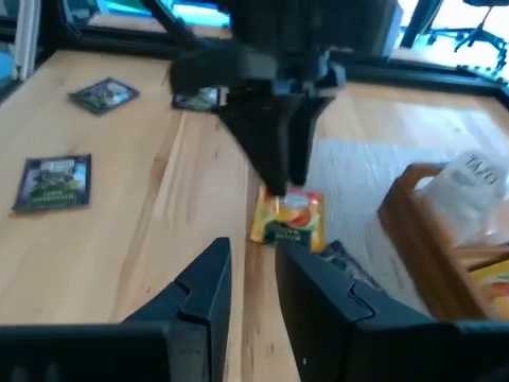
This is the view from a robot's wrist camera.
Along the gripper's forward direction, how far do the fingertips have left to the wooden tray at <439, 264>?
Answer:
0.129 meters.
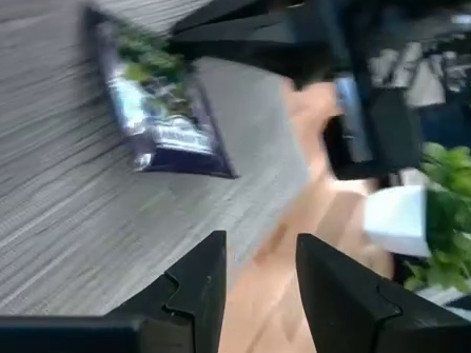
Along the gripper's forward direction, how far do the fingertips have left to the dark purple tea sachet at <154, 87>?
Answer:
0.058 meters.
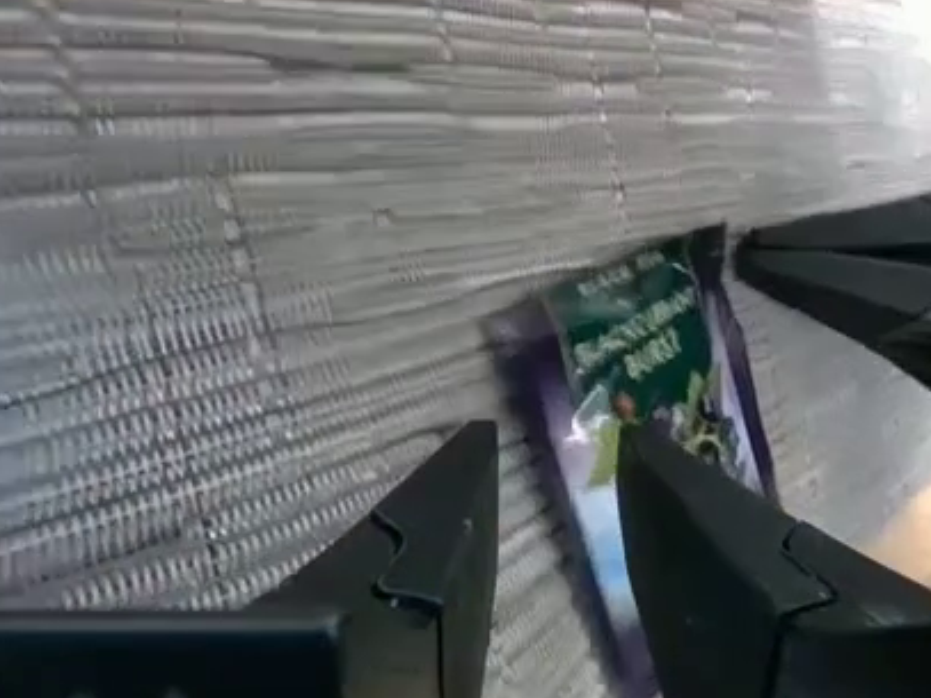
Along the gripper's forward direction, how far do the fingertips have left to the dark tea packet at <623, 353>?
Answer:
0.022 meters.
